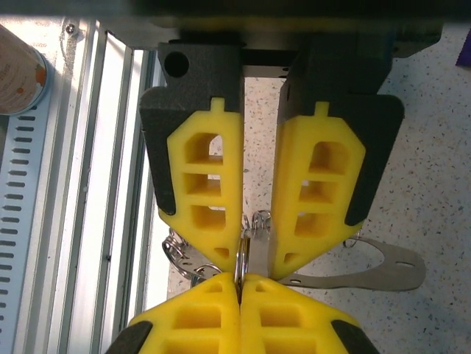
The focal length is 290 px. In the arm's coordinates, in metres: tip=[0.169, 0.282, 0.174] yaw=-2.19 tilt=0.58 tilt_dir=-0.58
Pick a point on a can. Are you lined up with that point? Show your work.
Can: at (23, 66)
Going straight down, the gripper lands at: (244, 241)
Offset right in the picture ≈ -0.191 m
Offset up in the picture ≈ 0.155 m
Picture right, in the arm's axes = (cos(yaw), sin(yaw)) = (cos(-2.19), sin(-2.19)) = (-0.580, -0.814)
Picture up, in the arm's axes = (-sin(yaw), cos(yaw)) = (0.814, -0.580)
Move = offset right × picture right + offset up × picture up = -0.191 × (-0.580, -0.814) + 0.155 × (0.814, -0.580) = (0.237, 0.066) m
New position = tip + move = (0.169, 0.282) + (0.237, 0.066) = (0.406, 0.348) m
Length of the move = √(0.237² + 0.066²) = 0.246 m
Lined up (within 0.02 m)? 0.246 ≥ 0.02, so no
